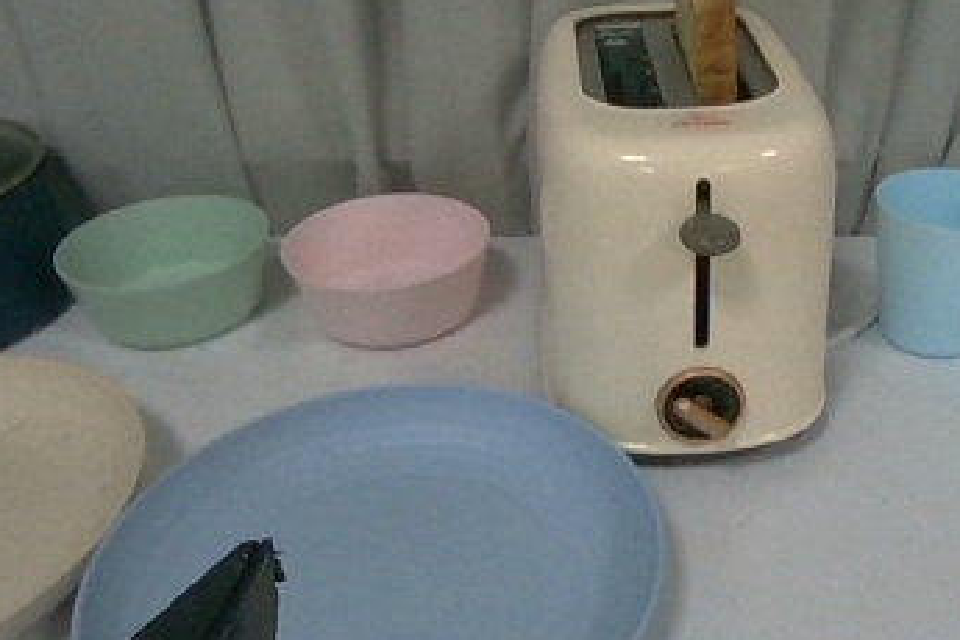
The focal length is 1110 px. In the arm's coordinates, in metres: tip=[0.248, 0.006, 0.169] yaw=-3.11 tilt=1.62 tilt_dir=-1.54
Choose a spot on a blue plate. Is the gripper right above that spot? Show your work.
Blue plate: at (471, 544)
Where the gripper would land: below the image
Error right in the image ~ -0.068 m
Error up in the image ~ 0.291 m
Image right, in the arm's axes = (cos(yaw), sin(yaw)) = (cos(-3.11), sin(-3.11)) = (-1.000, -0.032)
Image up, in the arm's axes = (-sin(yaw), cos(yaw)) = (0.032, -1.000)
Move = error right * image right + error up * image up = -0.068 * (-1.000, -0.032) + 0.291 * (0.032, -1.000) = (0.077, -0.289) m
New position = tip + move = (0.248, 0.006) + (0.077, -0.289) = (0.325, -0.283) m
Distance to move = sqrt(0.077**2 + (-0.289)**2) = 0.299 m
Lined up (within 0.02 m)? 0.299 >= 0.02, so no
